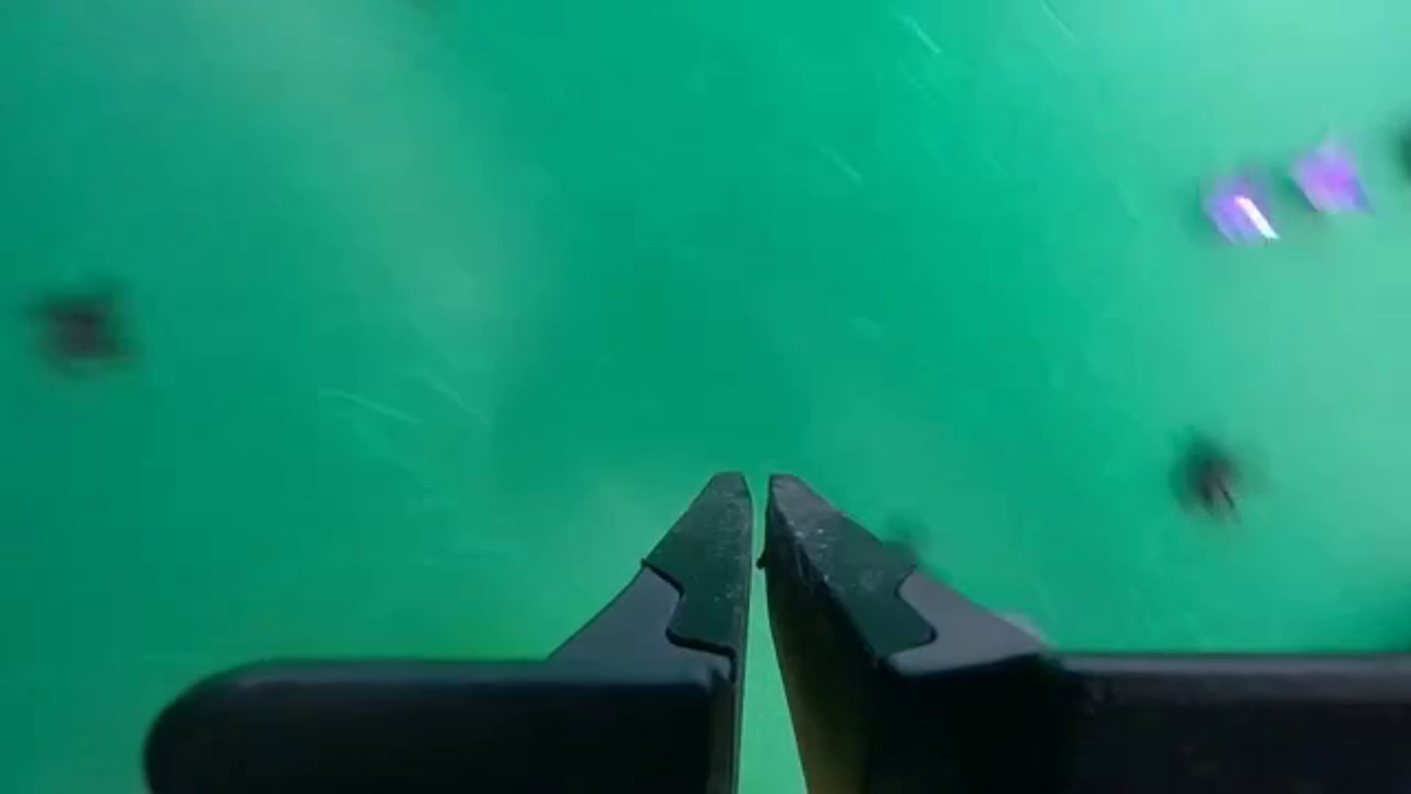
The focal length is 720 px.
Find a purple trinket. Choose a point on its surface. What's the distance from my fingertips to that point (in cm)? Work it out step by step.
Where the fingertips would meet: at (772, 516), depth ≈ 10.9 cm
Purple trinket: at (1326, 173), depth ≈ 25.6 cm
Ahead = object depth − fingertip depth = 25.6 − 10.9 = 14.7 cm
Right of the fingertips ≈ 21.4 cm
Down from the fingertips ≈ -9.8 cm
Distance = √(ahead² + right² + down²) = √(14.7² + 21.4² + (-9.8)²) = 27.8 cm
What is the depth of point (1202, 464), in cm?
26.3
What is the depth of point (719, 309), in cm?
24.2
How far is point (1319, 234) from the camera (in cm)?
25.8
